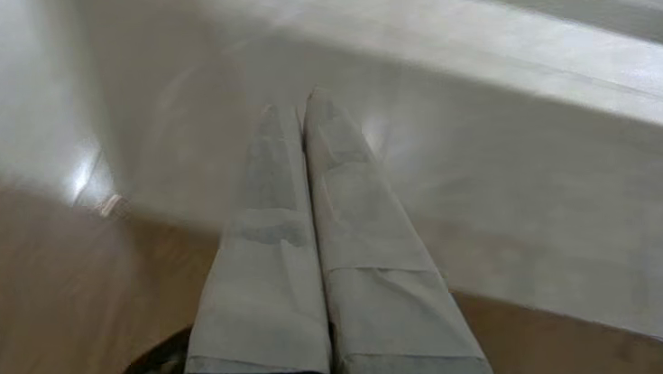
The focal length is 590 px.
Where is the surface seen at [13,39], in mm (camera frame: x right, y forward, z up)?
(-727, 1252, 337)

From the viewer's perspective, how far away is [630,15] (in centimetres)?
49.9

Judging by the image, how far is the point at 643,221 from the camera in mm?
1230

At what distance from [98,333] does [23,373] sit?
0.14m

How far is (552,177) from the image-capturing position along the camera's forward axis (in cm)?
115.7

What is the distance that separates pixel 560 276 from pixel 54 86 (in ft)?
3.61

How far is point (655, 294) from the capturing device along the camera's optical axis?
1194 millimetres

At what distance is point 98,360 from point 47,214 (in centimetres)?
29.3

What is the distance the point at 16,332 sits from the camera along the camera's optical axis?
98.5 centimetres

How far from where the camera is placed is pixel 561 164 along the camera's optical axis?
3.855 feet

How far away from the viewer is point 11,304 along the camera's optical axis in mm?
996

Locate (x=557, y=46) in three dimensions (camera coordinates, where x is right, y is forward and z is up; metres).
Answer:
(0.458, 1.268, 0.290)

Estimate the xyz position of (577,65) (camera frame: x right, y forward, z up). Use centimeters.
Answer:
(49.7, 126.8, 25.0)

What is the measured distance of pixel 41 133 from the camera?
1169 millimetres

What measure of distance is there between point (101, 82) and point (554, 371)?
2.961ft

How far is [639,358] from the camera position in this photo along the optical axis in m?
1.16
